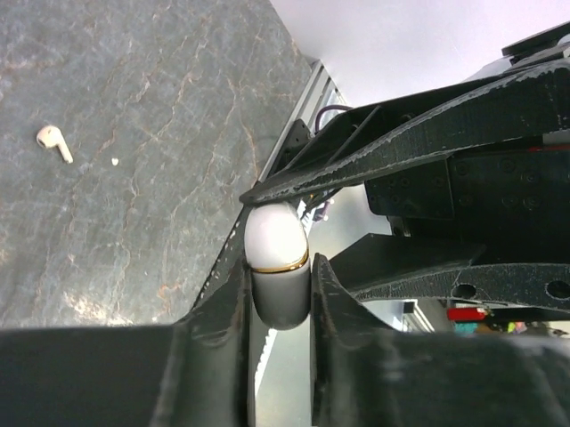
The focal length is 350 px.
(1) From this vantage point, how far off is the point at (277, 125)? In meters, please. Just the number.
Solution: 0.558
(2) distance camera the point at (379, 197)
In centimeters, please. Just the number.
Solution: 18.8
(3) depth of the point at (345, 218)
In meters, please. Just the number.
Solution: 0.672
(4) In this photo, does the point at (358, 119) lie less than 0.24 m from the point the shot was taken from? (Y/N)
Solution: Y
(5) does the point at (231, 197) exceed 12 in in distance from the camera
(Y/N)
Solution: Y
